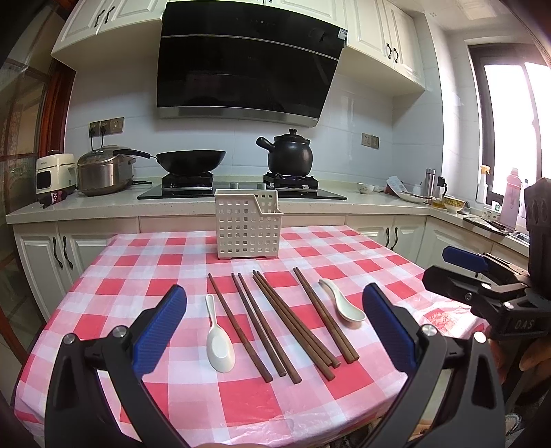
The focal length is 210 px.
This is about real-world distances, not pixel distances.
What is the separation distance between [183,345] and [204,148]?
1083 millimetres

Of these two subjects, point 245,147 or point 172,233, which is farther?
point 245,147

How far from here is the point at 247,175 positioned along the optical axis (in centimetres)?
120.8

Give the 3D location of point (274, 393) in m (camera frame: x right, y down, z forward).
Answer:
(0.000, 0.173, 0.171)

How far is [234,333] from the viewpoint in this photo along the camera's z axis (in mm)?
256

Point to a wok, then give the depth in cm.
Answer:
[189, 160], 73.3 cm

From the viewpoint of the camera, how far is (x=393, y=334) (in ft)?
0.241

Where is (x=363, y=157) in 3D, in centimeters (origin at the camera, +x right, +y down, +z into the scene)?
(64.3, -50.5, 139.6)

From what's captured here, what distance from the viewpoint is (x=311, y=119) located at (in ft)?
3.607

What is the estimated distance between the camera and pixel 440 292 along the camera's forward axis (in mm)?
108

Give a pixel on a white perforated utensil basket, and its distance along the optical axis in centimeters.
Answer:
[246, 224], 45.0 centimeters

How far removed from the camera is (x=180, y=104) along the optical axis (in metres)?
0.866

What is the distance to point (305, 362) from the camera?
8.41 inches

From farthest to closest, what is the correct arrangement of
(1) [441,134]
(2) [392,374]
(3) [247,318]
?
(1) [441,134] → (3) [247,318] → (2) [392,374]

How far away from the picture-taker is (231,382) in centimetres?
18.1

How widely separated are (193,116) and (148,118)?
27.1 centimetres

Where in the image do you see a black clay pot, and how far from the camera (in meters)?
(289, 153), 0.877 meters

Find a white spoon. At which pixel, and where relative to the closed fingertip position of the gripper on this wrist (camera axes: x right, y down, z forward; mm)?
[219, 340], offset (-65, 99, 89)

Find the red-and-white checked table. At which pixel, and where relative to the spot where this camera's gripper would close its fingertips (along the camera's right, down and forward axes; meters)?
[144, 272], offset (-0.267, 0.059, 0.239)

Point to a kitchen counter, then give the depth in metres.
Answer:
(103,203), 0.534 metres

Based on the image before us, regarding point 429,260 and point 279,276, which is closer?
point 279,276

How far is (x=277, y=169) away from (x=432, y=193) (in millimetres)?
997

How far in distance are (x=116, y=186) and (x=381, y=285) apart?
1.015m
